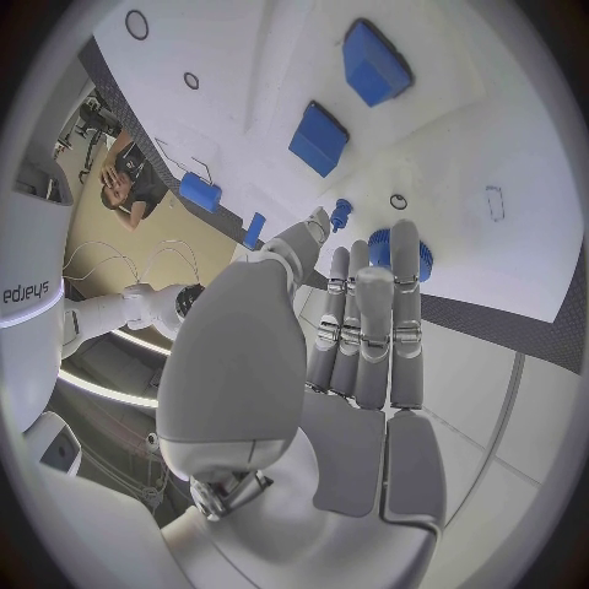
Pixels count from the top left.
Of the spot at pixel [425, 405] and the blue toothed disc seen at [382, 249], the camera is farther from the spot at pixel [425, 405].
Taking depth into account, the blue toothed disc seen at [382, 249] and the spot at pixel [212, 193] are 22.1 centimetres apart.
In terms of distance to the camera, between the spot at pixel [431, 351] and the spot at pixel [282, 222] the larger belongs to the spot at pixel [431, 351].
Of the spot at pixel [333, 244] and the spot at pixel [446, 238], the camera is farther from the spot at pixel [333, 244].
The distance from the spot at pixel [282, 222] to the spot at pixel [446, 238] is 16.2 centimetres.
Measured from the camera, the spot at pixel [212, 193] is 20.2 centimetres away.
The camera is separated from the spot at pixel [259, 134] by 9.4 centimetres.
